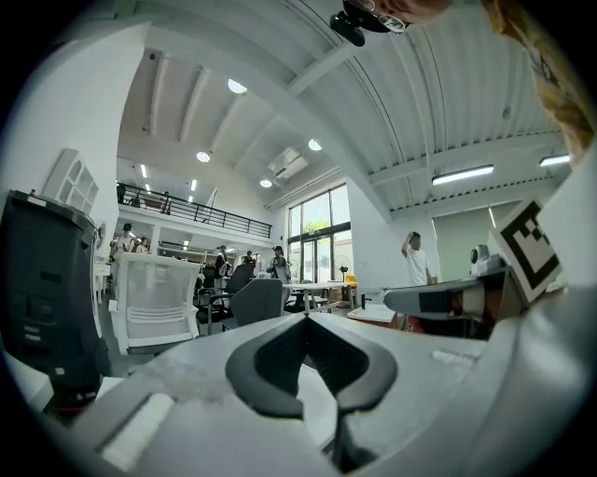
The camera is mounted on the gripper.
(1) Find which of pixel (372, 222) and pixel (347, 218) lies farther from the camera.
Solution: pixel (347, 218)
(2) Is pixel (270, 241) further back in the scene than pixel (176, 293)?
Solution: yes
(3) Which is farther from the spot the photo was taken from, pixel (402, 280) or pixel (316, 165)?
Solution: pixel (316, 165)
